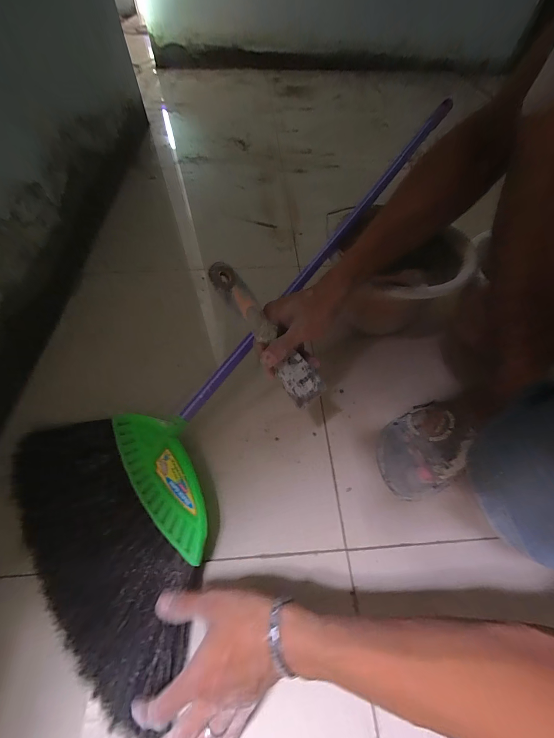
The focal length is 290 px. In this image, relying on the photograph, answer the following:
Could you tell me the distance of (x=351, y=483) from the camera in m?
0.44

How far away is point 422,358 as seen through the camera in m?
0.57

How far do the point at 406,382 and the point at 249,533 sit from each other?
0.39 meters

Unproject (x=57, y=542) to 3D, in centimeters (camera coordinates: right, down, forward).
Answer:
(-27.8, 22.1, 37.4)

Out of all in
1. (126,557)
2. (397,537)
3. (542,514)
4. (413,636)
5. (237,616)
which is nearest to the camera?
(542,514)

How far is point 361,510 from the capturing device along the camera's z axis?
0.42 meters

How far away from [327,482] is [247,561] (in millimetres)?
151

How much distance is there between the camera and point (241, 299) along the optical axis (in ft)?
1.05

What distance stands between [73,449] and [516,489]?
1.713ft

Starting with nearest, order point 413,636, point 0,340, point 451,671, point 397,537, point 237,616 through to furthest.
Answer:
point 451,671 < point 413,636 < point 237,616 < point 397,537 < point 0,340

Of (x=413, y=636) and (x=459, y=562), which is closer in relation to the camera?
(x=413, y=636)

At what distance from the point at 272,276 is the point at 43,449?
57.1cm

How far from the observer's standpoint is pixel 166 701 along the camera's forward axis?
0.855 ft

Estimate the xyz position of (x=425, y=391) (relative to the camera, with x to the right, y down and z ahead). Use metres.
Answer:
(0.282, 0.042, 0.553)

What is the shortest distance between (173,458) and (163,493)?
45mm

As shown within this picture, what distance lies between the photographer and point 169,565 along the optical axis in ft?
1.17

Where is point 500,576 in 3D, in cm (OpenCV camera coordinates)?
(28.0, 26.1, 36.9)

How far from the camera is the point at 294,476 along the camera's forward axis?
0.45 meters

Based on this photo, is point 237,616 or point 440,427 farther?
point 440,427

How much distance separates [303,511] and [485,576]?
237mm

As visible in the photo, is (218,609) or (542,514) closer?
(542,514)

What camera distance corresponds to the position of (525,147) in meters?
0.33

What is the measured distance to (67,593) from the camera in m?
0.35
